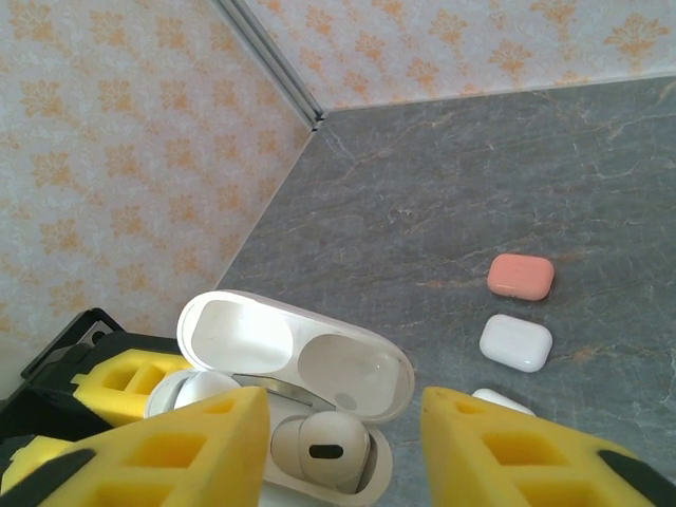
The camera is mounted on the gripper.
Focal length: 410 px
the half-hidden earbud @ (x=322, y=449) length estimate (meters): 0.02
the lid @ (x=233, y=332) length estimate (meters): 0.06
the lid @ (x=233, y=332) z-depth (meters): 0.10
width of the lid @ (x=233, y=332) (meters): 0.02
